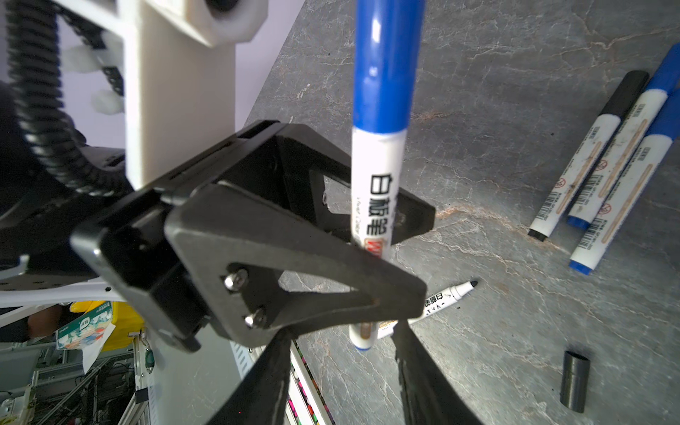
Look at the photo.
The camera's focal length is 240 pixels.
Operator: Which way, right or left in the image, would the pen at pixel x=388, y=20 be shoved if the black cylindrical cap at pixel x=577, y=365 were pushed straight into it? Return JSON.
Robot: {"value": "left"}
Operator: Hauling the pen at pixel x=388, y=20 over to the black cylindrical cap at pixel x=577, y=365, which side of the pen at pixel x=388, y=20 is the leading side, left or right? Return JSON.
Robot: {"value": "right"}
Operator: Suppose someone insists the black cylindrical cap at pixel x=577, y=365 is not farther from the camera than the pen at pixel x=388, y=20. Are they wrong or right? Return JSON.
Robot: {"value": "wrong"}
